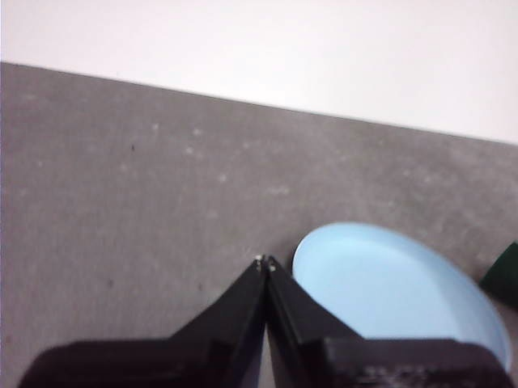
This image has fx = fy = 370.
Q: How far is the green sponge displaced vertically from the end effector's aim, in the end effector frame (inches)? Roughly is fine.
A: Down by 6 inches
Q: Need the left-right offset of the green sponge wrt the fingertips. (in inches) Roughly is fine.
A: Right by 10 inches
